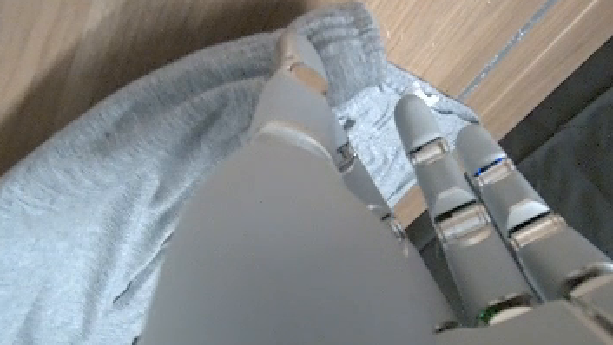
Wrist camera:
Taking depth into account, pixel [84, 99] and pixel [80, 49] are 2 centimeters apart.
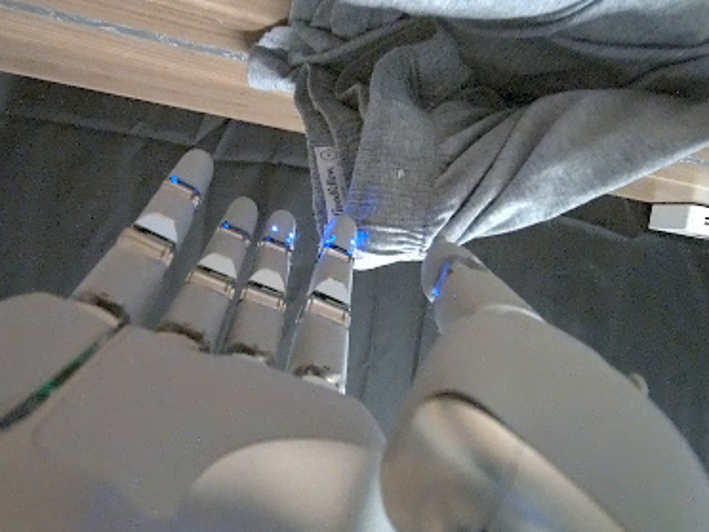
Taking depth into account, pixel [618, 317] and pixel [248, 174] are 72 centimeters apart.
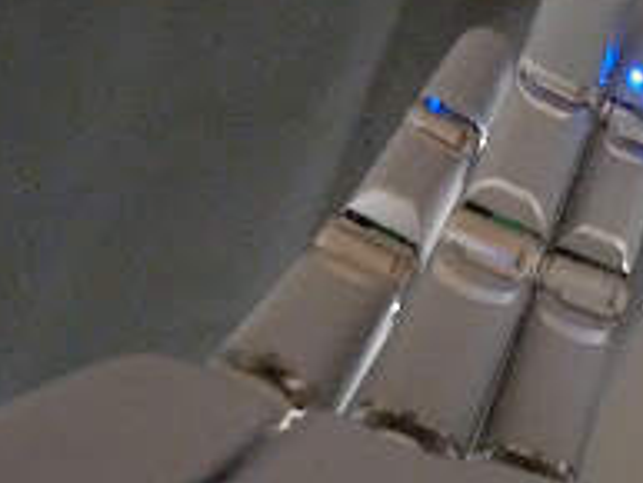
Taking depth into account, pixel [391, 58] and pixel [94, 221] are 20 centimeters apart.
